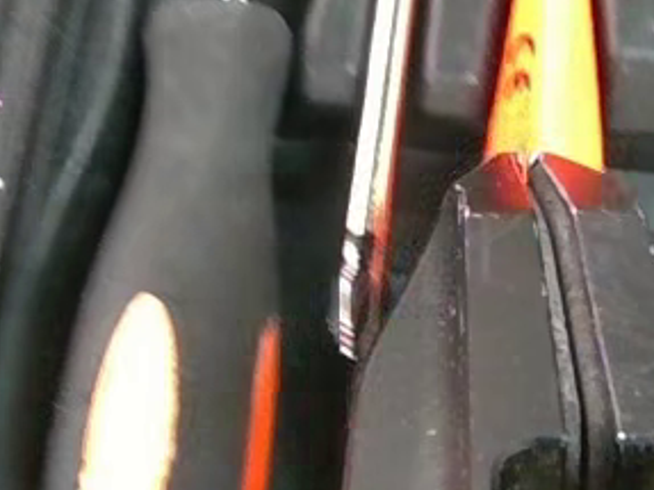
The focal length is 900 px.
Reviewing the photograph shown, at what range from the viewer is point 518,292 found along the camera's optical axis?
7.7cm

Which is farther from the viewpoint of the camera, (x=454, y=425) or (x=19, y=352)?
(x=19, y=352)

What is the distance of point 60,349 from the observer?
11.1cm

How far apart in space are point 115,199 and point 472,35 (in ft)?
0.162

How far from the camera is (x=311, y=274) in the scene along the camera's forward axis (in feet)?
0.384

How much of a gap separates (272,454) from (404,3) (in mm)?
58

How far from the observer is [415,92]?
0.381ft

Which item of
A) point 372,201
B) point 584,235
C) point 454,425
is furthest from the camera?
point 372,201

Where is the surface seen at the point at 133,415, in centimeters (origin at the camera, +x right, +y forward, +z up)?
(-2.0, 10.1, -1.8)

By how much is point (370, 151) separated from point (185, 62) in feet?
0.082

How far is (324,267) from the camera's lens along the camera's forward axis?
0.386 ft

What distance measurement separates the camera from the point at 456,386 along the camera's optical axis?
6.7 centimetres

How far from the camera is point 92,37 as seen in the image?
0.115 m

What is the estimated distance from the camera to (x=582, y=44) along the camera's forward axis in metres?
0.115

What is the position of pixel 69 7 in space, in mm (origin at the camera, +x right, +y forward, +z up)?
(-31, 114, 29)

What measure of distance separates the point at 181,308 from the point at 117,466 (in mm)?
17

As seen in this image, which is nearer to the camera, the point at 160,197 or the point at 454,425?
the point at 454,425

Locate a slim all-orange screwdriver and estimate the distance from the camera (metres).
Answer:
(548,26), 0.110 metres
